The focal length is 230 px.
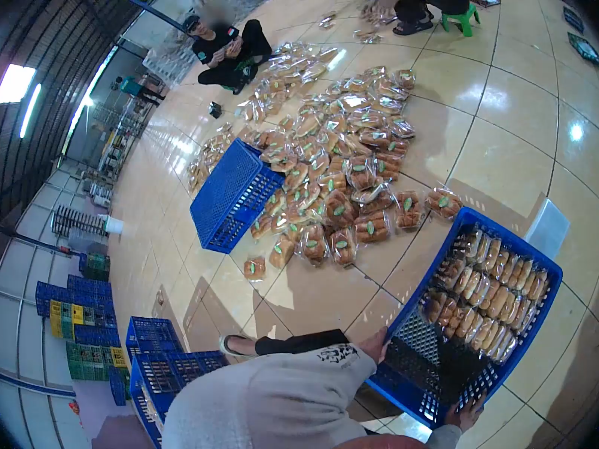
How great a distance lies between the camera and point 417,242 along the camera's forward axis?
74.1 cm

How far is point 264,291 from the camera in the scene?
1.090 m

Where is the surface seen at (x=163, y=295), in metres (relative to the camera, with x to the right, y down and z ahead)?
(-1.315, 0.683, 1.864)

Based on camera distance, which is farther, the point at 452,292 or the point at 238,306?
the point at 238,306

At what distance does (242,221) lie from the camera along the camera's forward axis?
1.212 metres

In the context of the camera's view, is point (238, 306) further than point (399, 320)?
Yes

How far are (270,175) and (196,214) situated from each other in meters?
0.551

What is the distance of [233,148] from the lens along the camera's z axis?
124.6cm

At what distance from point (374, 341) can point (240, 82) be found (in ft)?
7.576

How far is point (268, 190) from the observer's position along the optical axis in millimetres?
1181

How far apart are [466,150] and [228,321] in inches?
57.25

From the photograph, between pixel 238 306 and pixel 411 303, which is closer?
pixel 411 303

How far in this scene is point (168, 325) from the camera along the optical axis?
1.568 meters

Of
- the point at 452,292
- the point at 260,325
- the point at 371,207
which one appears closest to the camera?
the point at 452,292

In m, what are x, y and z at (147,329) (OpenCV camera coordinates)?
(-1.266, 0.878, 1.454)

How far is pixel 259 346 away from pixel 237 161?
905mm

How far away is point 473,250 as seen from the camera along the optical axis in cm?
51.1

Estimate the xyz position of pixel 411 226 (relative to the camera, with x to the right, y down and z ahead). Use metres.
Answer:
(0.398, 0.006, 0.750)

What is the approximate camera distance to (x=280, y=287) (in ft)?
3.392

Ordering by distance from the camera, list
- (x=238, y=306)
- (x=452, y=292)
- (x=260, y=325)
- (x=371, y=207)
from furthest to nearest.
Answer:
(x=238, y=306) → (x=260, y=325) → (x=371, y=207) → (x=452, y=292)

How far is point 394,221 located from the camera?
78.6cm

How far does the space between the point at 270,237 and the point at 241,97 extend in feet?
4.925

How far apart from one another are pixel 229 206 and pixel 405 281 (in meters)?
0.886
